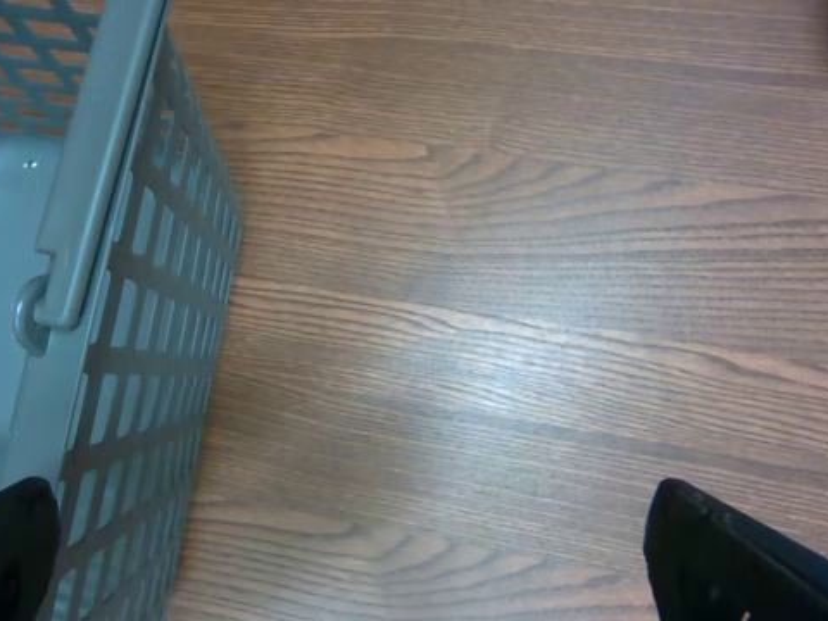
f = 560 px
How much further along its pointing direction must the tool tip go to reach the level of the grey basket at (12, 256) (millimetres)?

~344 mm.

The grey basket is on the left or the right of the end effector?

Left.

